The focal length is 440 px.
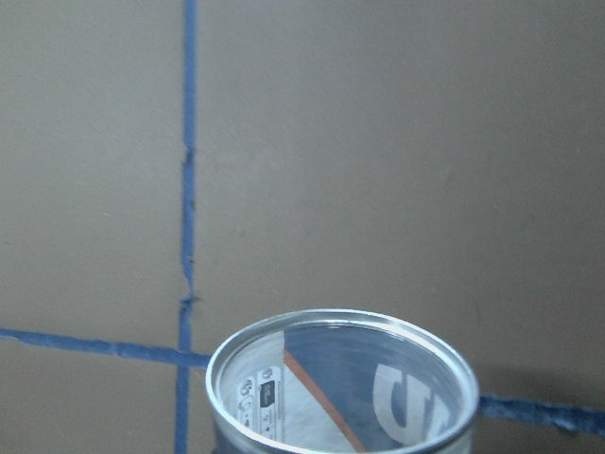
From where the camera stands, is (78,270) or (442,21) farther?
(78,270)

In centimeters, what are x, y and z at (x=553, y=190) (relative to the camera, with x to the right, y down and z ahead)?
(11.6, -1.8, 20.4)

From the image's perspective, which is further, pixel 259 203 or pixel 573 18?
pixel 259 203

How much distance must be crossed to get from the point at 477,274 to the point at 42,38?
1.237ft

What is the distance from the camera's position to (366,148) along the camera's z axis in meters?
0.241

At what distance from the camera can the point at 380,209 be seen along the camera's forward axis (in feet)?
0.774

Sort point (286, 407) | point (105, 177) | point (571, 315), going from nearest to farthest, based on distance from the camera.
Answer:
point (286, 407)
point (571, 315)
point (105, 177)

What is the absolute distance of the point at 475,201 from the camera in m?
0.217

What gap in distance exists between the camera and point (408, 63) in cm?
23.5

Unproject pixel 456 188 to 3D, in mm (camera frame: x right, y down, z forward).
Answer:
(77, -21, 221)

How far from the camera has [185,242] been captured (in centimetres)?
28.6

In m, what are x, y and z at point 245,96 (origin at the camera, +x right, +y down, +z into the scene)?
(-0.036, -0.084, 0.276)

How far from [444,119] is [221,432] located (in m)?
0.178

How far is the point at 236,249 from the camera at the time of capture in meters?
0.271

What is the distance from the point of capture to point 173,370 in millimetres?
283

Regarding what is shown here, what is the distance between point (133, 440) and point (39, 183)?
21.0 centimetres

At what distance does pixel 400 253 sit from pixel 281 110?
0.111 metres

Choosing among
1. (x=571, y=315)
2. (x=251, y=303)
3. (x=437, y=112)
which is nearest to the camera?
(x=571, y=315)

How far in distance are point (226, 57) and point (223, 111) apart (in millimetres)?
35

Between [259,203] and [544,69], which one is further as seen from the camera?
[259,203]

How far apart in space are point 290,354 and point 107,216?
0.208 m

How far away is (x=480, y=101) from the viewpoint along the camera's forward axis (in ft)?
0.720

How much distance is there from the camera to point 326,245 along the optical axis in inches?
9.73
